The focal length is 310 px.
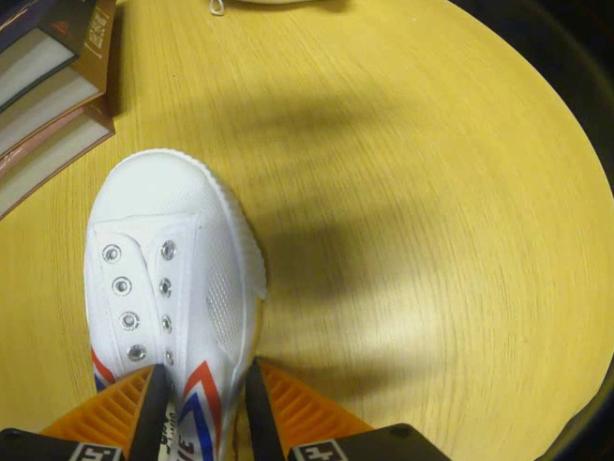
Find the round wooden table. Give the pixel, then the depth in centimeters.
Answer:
(426,228), 14.7 centimeters

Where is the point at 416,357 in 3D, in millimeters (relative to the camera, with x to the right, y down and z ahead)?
(58, 66, 131)

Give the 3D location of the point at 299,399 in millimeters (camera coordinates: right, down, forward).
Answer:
(2, 72, 101)

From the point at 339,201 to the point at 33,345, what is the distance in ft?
0.856

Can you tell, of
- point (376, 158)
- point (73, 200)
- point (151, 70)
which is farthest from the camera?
point (151, 70)

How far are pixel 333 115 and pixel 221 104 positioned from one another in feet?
0.246

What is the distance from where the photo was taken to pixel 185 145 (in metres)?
0.181

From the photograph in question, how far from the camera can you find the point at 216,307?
11.4 cm

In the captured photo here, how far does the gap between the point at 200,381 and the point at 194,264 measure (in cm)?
5.6

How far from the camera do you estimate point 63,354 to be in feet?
0.500

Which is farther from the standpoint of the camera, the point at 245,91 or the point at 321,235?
the point at 245,91

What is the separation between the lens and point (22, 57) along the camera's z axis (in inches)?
3.61

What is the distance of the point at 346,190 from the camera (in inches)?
6.23

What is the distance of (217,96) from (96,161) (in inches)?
4.32

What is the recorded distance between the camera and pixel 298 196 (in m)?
0.161

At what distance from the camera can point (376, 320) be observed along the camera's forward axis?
139mm

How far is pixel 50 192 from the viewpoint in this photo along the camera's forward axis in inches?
7.49

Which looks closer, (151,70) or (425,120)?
(425,120)
